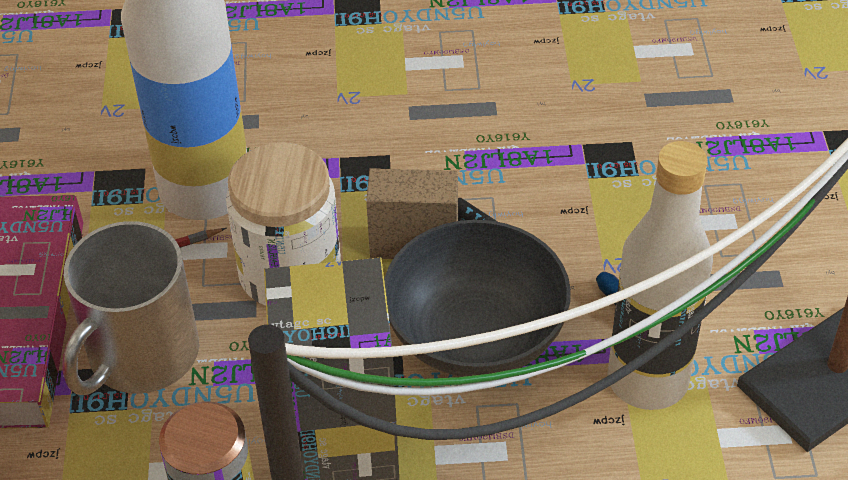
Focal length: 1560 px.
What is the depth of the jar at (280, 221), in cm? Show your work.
Physical size ≈ 7.8 cm
Edges: (231, 230), (336, 213)
Size in the image = √((336 - 231)² + (230 - 213)²) = 106 px
Depth = focal length · physical size / size in the image = 1560 · 7.8 / 106 = 114.8 cm
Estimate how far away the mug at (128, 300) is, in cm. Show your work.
Physical size ≈ 12.5 cm
Edges: (127, 221), (131, 392)
Size in the image = √((131 - 127)² + (392 - 221)²) = 171 px
Depth = focal length · physical size / size in the image = 1560 · 12.5 / 171 = 114.0 cm
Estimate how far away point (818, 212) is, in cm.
124.7
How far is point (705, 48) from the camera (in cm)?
137.4
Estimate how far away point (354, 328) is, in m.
0.930
